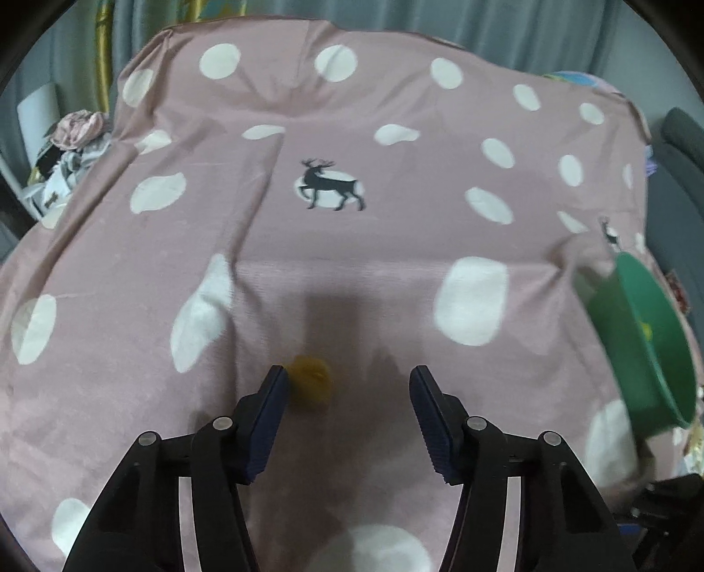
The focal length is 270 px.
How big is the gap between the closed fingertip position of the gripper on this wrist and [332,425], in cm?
3.3

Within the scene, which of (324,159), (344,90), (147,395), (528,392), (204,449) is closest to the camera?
(204,449)

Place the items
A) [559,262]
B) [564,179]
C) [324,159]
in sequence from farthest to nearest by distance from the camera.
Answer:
[564,179], [324,159], [559,262]

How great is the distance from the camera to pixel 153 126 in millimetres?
283

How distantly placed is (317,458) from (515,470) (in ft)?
0.314

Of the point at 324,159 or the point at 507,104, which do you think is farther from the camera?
the point at 507,104

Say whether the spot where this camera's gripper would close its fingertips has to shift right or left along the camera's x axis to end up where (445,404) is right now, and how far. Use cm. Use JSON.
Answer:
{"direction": "right", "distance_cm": 3.4}

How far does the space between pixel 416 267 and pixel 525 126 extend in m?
0.496

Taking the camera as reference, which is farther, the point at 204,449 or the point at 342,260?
the point at 342,260

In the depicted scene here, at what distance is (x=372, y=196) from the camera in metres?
0.255

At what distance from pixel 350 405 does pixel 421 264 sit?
0.327ft

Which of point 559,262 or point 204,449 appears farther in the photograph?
point 559,262

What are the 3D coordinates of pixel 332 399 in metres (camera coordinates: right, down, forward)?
(-0.009, 0.055, 0.142)

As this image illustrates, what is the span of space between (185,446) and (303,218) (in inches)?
7.41

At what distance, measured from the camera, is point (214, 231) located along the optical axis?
19.8 cm

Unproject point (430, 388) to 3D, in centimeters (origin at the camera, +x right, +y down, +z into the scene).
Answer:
(3.0, 3.3, 9.5)

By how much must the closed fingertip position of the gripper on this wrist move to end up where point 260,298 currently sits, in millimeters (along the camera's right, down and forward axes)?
(-50, -36, 18)

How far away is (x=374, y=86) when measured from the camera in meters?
0.341

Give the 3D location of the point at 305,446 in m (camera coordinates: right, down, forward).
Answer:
(-0.023, 0.075, 0.124)

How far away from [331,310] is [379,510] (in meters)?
0.117

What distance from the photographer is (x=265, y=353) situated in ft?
0.464

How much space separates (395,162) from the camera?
1.020 feet

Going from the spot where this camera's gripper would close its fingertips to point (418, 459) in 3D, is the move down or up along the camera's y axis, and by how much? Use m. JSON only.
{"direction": "down", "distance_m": 0.053}

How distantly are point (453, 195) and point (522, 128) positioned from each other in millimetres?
325

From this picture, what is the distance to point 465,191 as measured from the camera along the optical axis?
0.978 ft

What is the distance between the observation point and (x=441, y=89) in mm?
352

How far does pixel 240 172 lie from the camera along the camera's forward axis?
247mm
